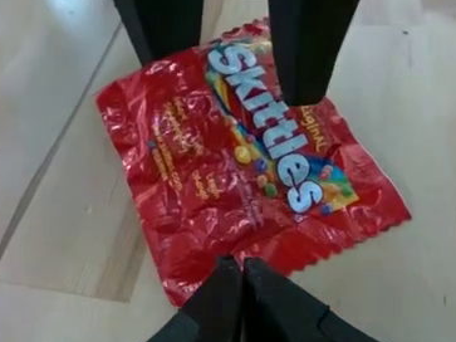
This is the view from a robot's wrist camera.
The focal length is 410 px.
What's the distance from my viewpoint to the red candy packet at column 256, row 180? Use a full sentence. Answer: The distance from the camera to the red candy packet at column 256, row 180 comes out to 113 millimetres.
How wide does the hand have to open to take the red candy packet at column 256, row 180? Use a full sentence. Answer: The width of the red candy packet at column 256, row 180 is 68 millimetres.
